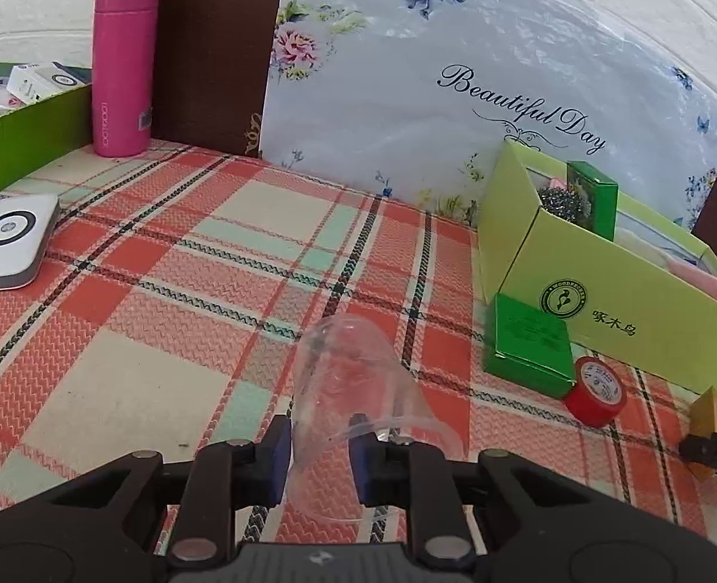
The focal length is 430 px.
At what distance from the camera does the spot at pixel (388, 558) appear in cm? The camera is 5.7 centimeters from the spot at pixel (388, 558).
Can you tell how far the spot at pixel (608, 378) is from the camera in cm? 25.1 centimeters, roughly.
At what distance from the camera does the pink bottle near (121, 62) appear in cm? About 31.4 centimeters.
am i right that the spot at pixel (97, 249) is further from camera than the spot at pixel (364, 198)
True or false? False
